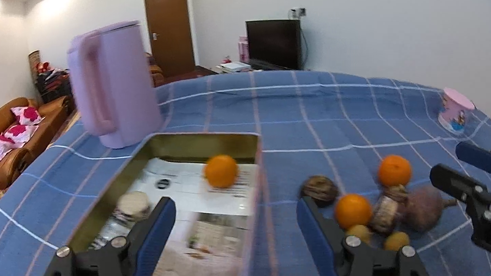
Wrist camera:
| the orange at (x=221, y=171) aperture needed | 39 mm |
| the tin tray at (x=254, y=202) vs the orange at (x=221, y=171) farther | the orange |
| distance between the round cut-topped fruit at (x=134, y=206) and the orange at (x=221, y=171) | 98 mm |
